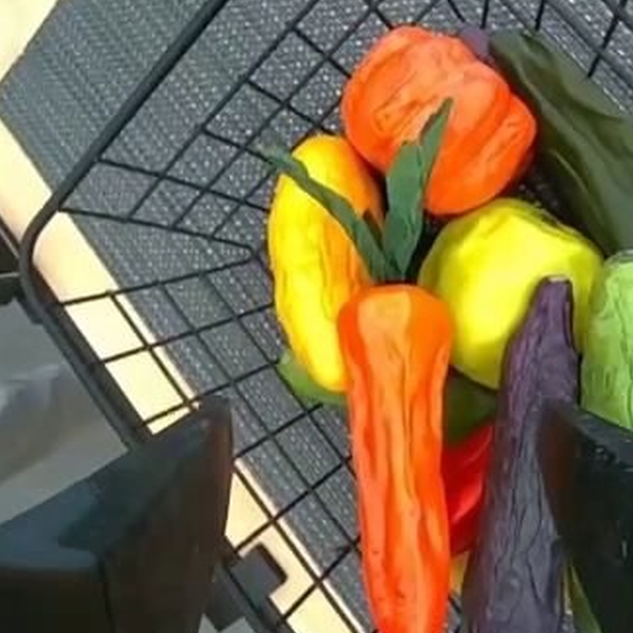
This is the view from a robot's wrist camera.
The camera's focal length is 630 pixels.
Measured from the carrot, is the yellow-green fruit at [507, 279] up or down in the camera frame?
up
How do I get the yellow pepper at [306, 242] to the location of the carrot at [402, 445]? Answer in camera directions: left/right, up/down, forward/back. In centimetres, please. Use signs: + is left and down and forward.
[-3.4, 7.4, -3.7]
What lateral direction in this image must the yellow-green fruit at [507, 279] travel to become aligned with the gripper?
left
